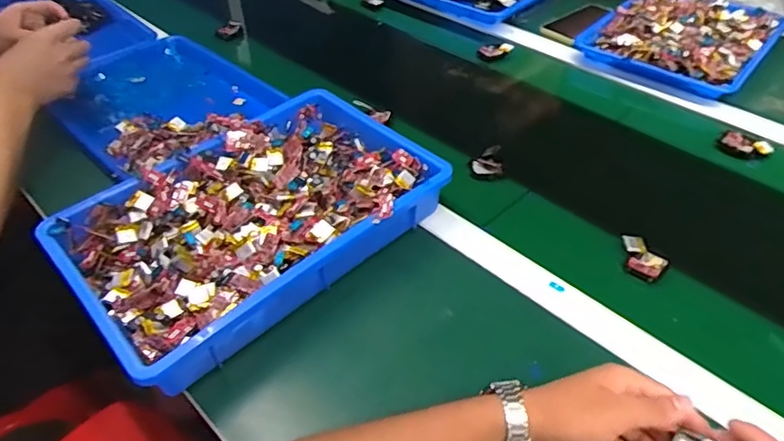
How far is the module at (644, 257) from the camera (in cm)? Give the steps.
Edges: (620, 236), (664, 273)
Physical size: about 6.0 cm
Size in the image = sqrt((664 - 620)^2 + (273 - 236)^2) = 57 px
Focal length: about 560 px
Depth = focal length * physical size / size in the image = 560 * 6.0 / 57 = 58.9 cm
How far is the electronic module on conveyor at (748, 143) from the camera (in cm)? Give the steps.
Edges: (719, 136), (771, 154)
Physical size: about 7.1 cm
Size in the image = sqrt((771 - 719)^2 + (154 - 136)^2) = 55 px
Depth = focal length * physical size / size in the image = 560 * 7.1 / 55 = 72.3 cm
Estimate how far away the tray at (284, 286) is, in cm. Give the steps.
Edges: (122, 367), (438, 156)
Physical size: about 41.1 cm
Size in the image = sqrt((438 - 122)^2 + (367 - 156)^2) = 380 px
Depth = focal length * physical size / size in the image = 560 * 41.1 / 380 = 60.6 cm
